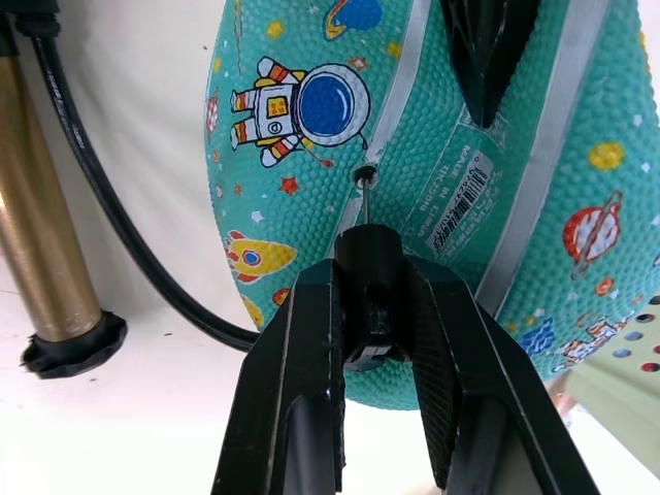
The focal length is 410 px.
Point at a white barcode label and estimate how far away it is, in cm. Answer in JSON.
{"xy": [472, 185], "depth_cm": 10.3}
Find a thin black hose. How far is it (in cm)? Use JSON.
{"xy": [219, 329], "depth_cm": 13.5}
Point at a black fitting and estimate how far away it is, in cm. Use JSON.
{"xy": [78, 355], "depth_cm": 19.5}
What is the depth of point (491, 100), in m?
0.092
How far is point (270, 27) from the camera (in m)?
0.107
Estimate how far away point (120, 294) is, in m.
0.219
